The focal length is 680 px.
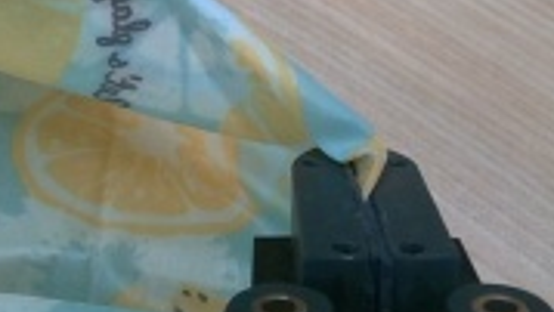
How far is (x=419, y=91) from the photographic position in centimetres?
15.1

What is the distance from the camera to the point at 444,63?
0.153 metres

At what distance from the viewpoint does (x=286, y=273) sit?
0.086 m

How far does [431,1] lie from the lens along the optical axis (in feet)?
0.527

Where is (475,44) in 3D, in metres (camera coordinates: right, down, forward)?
(0.046, -0.026, 0.155)

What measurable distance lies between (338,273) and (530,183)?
7.8cm

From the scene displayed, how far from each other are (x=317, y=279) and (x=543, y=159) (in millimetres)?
84

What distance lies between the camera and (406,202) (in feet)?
0.290

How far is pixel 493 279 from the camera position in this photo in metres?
0.132

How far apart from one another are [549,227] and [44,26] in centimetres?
10.3

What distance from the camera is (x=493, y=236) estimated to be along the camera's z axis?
0.136 meters

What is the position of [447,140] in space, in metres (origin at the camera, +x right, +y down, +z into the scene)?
(0.037, -0.003, 0.145)

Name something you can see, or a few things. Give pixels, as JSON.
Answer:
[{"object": "cloth", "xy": [7, 143]}]

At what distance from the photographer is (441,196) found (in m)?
0.140

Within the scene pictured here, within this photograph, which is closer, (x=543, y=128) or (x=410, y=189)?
(x=410, y=189)

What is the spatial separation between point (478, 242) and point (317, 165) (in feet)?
0.171
